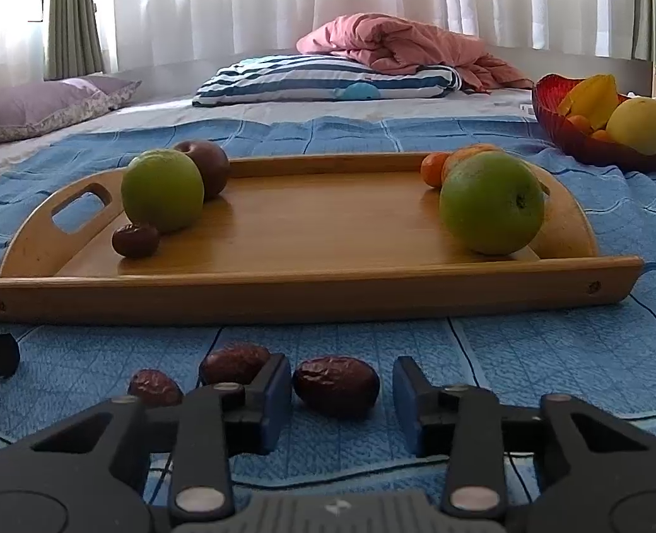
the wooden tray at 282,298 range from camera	21 centimetres
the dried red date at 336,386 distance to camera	14 centimetres
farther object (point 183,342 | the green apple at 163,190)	The green apple at 163,190
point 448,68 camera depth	114 centimetres
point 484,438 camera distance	7 centimetres
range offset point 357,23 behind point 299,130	49 centimetres
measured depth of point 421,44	113 centimetres
